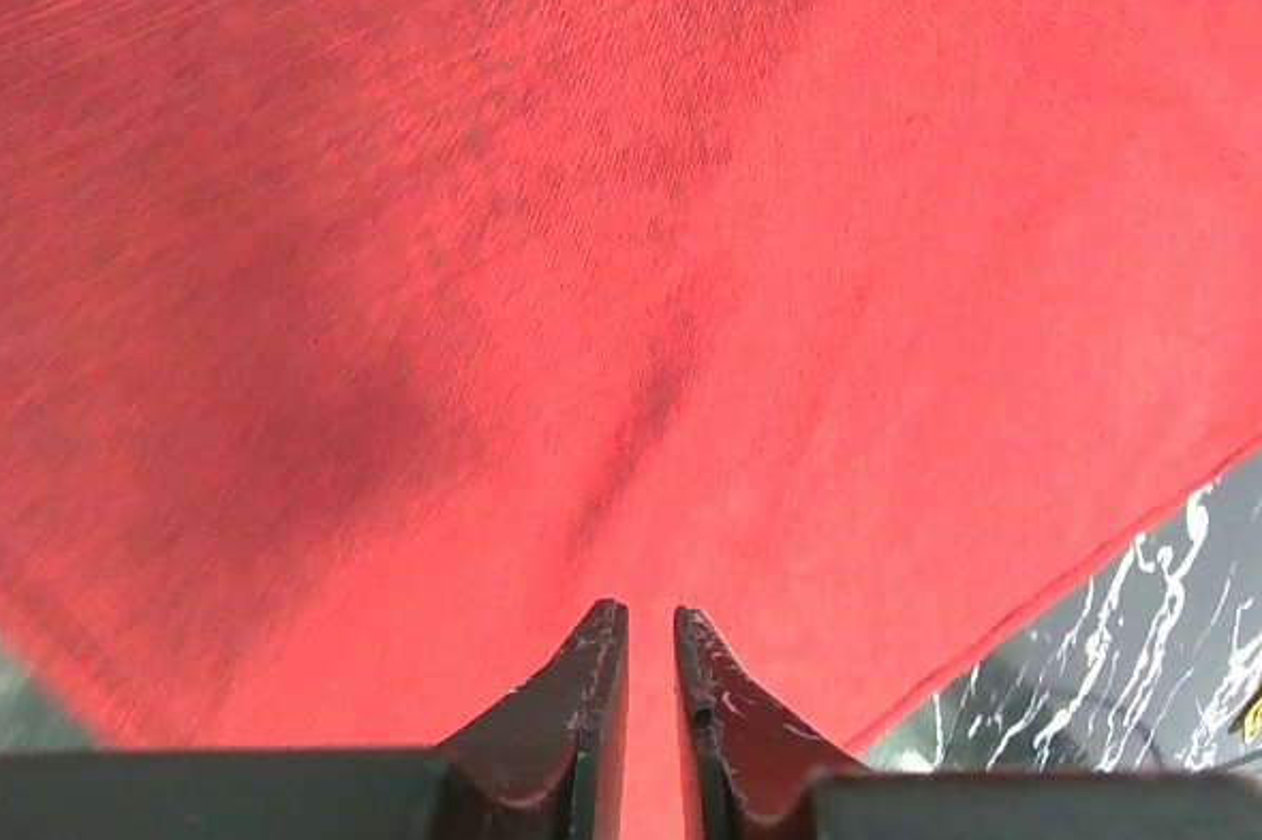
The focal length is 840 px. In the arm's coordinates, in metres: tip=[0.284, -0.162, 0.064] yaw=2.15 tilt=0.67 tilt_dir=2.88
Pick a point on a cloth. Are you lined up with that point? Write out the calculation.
Cloth: at (418, 325)
Going straight down, the gripper lands at: (539, 511)
Offset right in the picture ≈ -0.023 m
Offset up in the picture ≈ 0.045 m
Picture right, in the arm's axes = (cos(yaw), sin(yaw)) = (cos(2.15), sin(2.15)) = (-0.547, 0.837)
Picture up, in the arm's axes = (-sin(yaw), cos(yaw)) = (-0.837, -0.547)
Move = offset right * picture right + offset up * picture up = -0.023 * (-0.547, 0.837) + 0.045 * (-0.837, -0.547) = (-0.025, -0.044) m
Target = tip + move = (0.284, -0.162) + (-0.025, -0.044) = (0.259, -0.206) m
Length of the move = sqrt((-0.025)^2 + (-0.044)^2) = 0.051 m
Lined up (within 0.02 m)? 0.051 >= 0.02, so no
